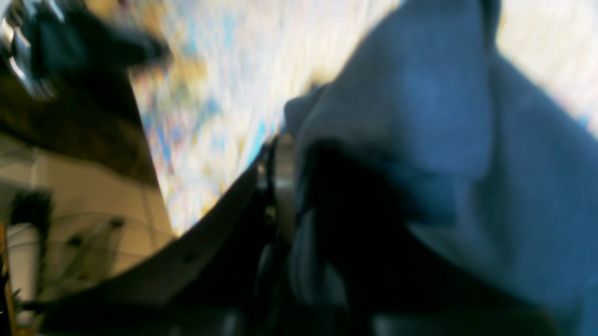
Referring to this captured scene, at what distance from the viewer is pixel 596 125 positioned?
0.14 m

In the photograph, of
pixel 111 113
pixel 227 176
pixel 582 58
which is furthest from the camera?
pixel 111 113

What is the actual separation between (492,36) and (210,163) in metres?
0.26

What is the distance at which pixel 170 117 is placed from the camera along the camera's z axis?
318 millimetres

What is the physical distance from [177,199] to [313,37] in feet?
0.71

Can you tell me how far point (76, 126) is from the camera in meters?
0.61

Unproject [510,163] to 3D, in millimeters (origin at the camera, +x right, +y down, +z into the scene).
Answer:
(133, -4, 160)

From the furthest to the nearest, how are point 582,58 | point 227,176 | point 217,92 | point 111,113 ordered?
point 111,113 → point 217,92 → point 227,176 → point 582,58

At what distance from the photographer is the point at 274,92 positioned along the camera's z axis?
0.841ft

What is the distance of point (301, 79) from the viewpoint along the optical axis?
24.6 centimetres

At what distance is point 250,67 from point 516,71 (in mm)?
234

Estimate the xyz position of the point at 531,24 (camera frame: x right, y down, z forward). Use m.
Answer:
(0.162, -0.100, 0.175)

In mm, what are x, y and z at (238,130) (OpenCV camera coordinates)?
(-62, -39, 260)

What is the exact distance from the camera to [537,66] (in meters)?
0.17

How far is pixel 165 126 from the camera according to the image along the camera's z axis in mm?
315

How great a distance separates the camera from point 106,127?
2.184 ft

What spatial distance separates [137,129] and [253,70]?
1.997 ft

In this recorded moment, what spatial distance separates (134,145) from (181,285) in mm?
798

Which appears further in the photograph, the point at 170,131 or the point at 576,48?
the point at 170,131

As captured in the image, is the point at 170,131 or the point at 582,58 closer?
the point at 582,58

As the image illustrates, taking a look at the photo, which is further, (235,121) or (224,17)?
(224,17)

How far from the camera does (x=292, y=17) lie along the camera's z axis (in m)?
0.28

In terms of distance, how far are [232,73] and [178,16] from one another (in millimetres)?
196
